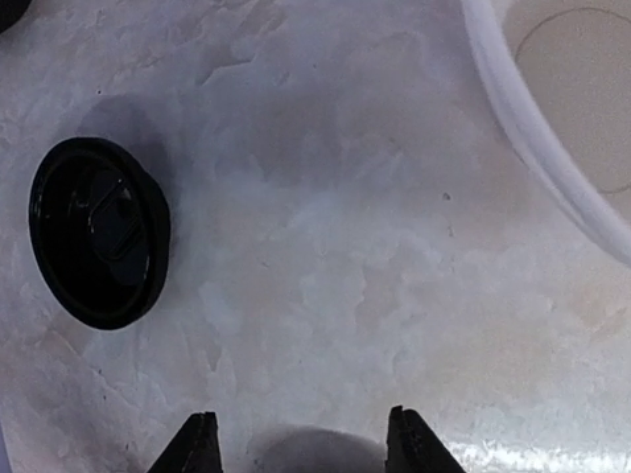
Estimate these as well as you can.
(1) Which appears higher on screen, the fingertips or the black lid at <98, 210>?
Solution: the black lid at <98, 210>
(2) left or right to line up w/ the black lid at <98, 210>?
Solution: left
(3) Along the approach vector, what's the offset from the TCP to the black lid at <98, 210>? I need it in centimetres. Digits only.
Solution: 13.5
